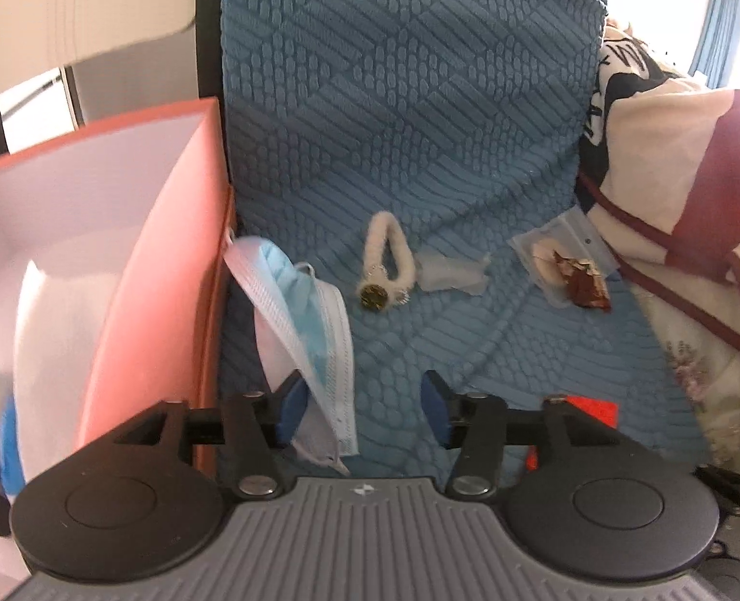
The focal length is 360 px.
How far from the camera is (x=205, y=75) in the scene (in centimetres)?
23.3

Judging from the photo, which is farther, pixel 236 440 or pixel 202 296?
pixel 202 296

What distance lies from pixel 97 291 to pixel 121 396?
0.391 ft

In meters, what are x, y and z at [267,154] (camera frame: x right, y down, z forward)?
(-0.086, -0.124, 0.281)

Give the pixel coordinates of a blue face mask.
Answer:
(309,339)

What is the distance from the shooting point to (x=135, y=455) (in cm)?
6.2

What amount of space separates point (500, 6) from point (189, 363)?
0.351 meters

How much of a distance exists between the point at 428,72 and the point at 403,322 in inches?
8.17

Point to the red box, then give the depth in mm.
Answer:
(140, 261), 114 mm

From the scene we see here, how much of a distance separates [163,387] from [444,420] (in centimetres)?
10.7

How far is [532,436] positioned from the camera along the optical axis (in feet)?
0.298

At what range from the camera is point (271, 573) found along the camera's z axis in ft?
0.130

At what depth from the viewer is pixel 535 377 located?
9.25 inches

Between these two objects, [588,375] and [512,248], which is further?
[512,248]

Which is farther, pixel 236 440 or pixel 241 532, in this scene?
pixel 236 440

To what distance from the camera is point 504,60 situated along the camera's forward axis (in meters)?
0.255

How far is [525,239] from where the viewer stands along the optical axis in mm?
315

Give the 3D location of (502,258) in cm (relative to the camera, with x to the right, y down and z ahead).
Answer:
(11.7, -3.7, 30.4)

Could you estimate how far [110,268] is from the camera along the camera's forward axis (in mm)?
259
